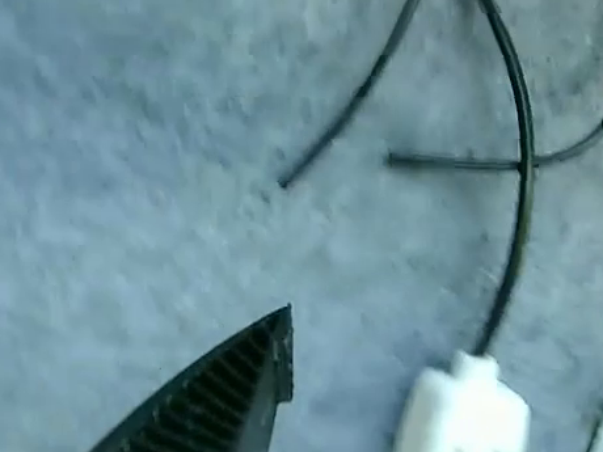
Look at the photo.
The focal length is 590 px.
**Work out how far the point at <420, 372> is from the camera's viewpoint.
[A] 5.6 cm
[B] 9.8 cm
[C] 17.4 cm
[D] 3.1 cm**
C

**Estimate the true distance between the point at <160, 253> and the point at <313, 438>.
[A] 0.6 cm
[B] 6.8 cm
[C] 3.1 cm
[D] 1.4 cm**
B

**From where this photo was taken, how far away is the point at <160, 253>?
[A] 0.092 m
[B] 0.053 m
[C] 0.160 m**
C

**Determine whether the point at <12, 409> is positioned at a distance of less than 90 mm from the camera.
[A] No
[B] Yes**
A

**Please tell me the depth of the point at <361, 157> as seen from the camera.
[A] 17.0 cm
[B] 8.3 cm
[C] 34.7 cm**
A

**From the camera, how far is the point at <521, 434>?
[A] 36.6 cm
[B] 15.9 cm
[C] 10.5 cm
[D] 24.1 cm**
B

